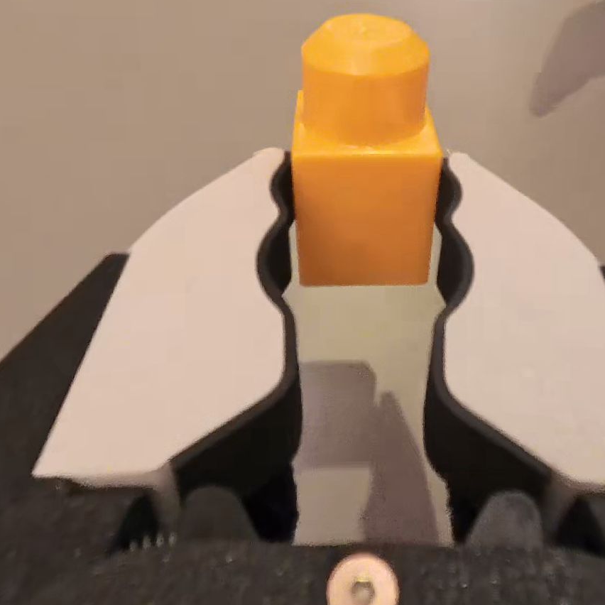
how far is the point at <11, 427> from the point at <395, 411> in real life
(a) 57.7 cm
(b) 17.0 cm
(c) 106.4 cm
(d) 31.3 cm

(b)

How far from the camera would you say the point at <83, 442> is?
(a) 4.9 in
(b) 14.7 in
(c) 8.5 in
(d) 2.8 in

(d)

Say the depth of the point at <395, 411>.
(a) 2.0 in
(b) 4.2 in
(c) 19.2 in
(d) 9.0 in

(d)

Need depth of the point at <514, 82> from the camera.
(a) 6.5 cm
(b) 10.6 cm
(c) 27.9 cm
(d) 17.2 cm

(c)

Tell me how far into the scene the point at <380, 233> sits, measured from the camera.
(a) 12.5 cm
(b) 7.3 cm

(a)

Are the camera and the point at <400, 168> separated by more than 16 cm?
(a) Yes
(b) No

(b)

